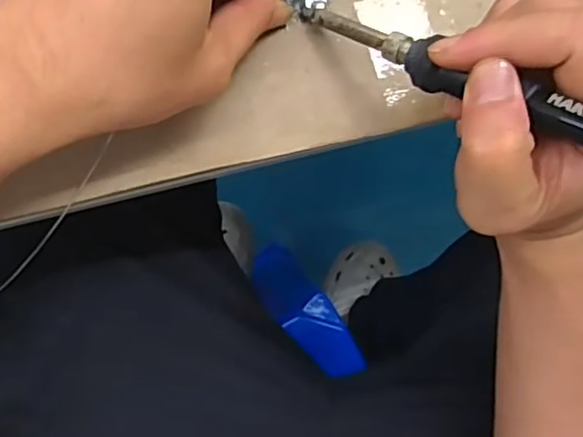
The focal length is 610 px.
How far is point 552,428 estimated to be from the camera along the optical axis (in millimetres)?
320

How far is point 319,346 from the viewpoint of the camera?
0.57 meters

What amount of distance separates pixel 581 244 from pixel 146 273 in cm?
23.4

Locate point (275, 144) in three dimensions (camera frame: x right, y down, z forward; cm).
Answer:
(-0.9, -3.5, 27.7)

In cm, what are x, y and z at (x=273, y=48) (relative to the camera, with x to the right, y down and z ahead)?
(-1.0, -8.2, 28.2)

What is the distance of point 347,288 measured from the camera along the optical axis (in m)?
0.85

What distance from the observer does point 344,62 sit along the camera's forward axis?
0.29m

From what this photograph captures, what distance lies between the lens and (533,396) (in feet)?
1.05

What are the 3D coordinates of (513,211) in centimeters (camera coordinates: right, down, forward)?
(7.9, -0.4, 22.8)

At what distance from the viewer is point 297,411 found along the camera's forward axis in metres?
0.39

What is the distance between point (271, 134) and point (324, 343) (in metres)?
0.33

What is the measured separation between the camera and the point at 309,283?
1024 mm

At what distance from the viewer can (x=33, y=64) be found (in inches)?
7.60

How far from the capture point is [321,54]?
0.29m
